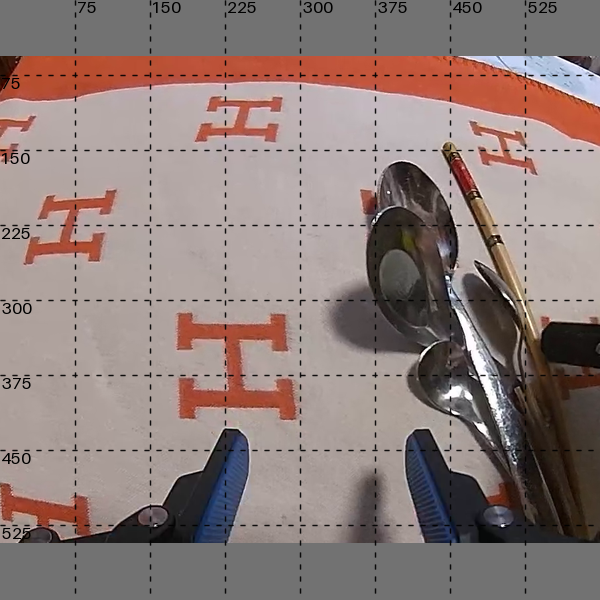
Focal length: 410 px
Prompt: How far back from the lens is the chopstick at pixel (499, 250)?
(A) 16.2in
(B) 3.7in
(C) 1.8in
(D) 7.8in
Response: (D) 7.8in

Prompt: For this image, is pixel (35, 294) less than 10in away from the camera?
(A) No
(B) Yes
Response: (B) Yes

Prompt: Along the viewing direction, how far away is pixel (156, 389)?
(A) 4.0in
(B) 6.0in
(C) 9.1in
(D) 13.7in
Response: (B) 6.0in

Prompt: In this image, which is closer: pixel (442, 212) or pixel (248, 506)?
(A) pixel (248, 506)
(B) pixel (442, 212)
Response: (A) pixel (248, 506)

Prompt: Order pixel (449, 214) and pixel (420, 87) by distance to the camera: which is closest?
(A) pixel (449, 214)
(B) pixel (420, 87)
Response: (A) pixel (449, 214)

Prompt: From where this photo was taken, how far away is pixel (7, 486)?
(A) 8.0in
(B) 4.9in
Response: (B) 4.9in

